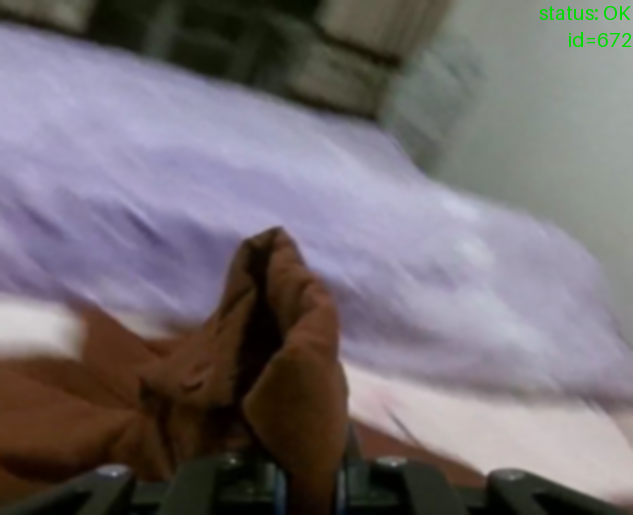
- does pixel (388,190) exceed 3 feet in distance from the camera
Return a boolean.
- false
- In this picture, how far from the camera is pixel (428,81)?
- 7.7 feet
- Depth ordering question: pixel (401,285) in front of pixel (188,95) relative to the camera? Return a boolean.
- true
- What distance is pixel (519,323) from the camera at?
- 2.2 feet
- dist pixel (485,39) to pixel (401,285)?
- 6.8 feet
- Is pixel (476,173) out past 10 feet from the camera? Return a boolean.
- false
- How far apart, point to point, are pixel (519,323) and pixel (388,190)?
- 0.9 feet
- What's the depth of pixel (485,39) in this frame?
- 7.4 feet
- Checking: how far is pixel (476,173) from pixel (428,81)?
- 1.7 feet
